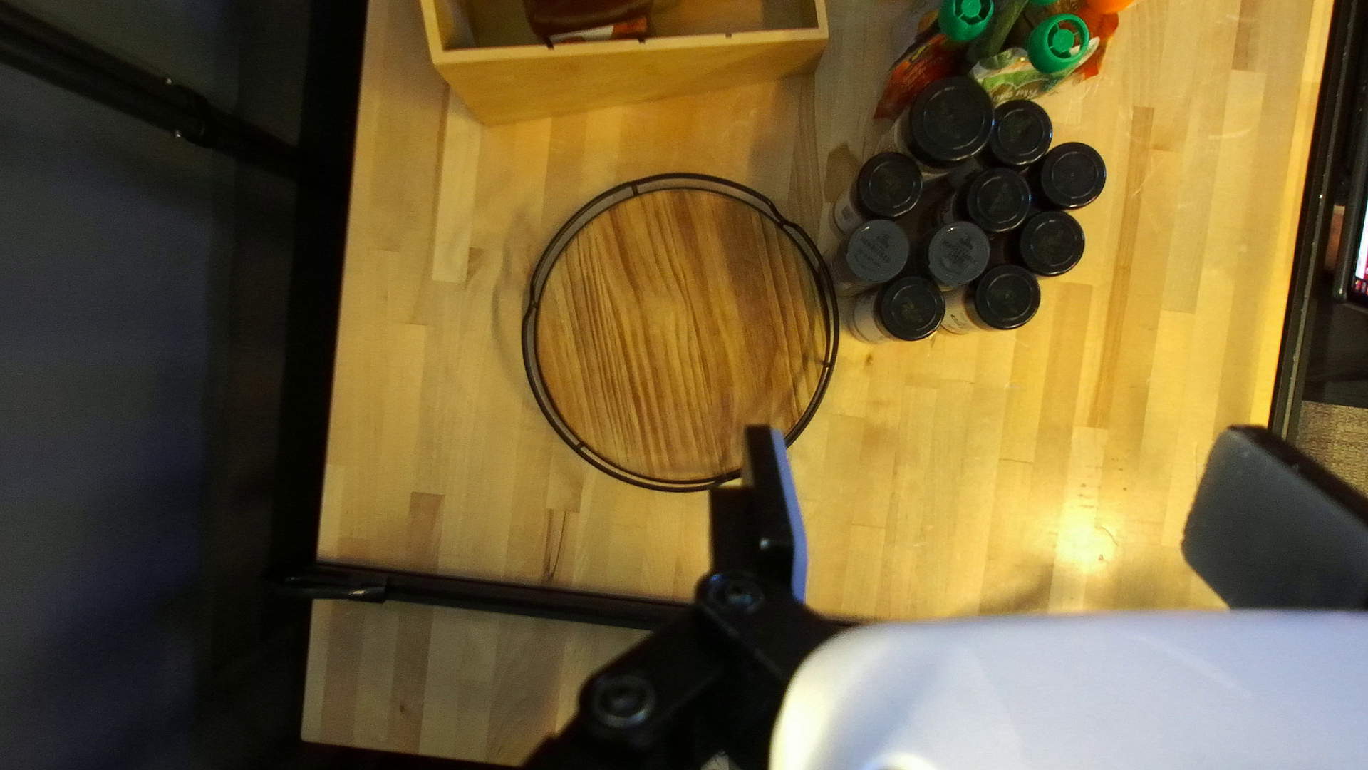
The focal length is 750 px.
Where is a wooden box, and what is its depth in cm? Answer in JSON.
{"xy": [724, 43], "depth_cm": 51.6}
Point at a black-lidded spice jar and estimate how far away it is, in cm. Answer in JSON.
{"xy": [900, 309], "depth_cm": 50.0}
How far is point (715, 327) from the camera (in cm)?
58.5
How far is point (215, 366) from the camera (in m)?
0.69
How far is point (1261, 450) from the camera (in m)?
0.13
